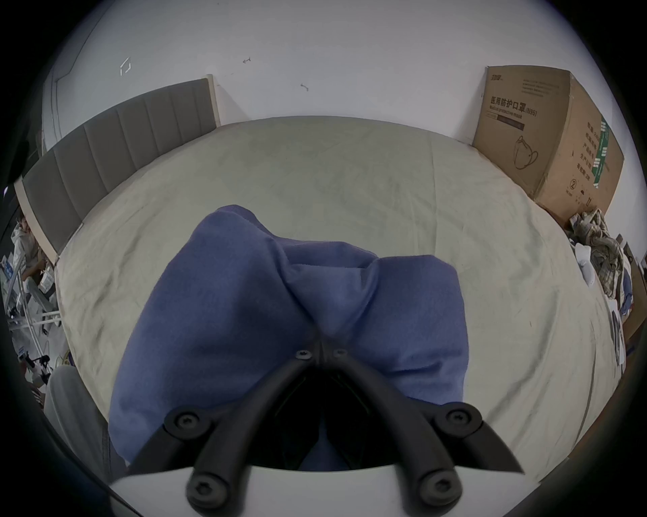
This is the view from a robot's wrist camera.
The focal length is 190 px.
In the real scene, point (245,350) and point (344,367) are separated by 0.069 metres, point to point.
Point (344,367) sits 0.075 metres from the camera.
Point (314,171) sits 0.321 metres from the camera.
The distance from point (280,167) to point (314,171) is 0.070 metres.
The distance from point (268,155) to point (160,198) is 0.257 metres.
